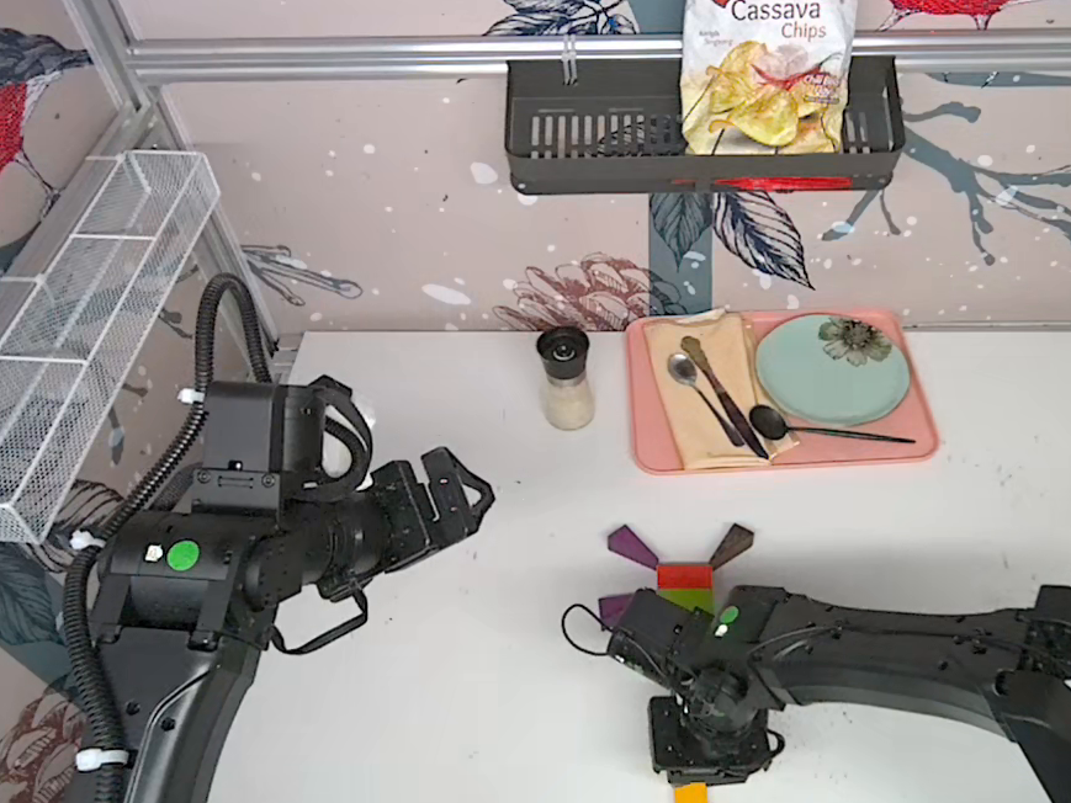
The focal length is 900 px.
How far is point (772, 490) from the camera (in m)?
1.073
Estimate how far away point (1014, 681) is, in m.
0.490
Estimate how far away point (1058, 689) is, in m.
0.471
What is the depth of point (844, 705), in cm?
58.6
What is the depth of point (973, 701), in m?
0.501
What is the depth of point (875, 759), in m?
0.870
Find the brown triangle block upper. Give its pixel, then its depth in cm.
(738, 538), 99.3 cm
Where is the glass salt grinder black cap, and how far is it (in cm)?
(570, 405), 109.1 cm
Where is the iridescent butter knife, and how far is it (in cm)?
(753, 441), 110.3 cm
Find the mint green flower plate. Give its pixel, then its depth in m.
(806, 368), 1.166 m
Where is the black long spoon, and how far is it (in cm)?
(767, 420), 110.8 cm
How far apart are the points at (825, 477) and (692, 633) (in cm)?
43.8
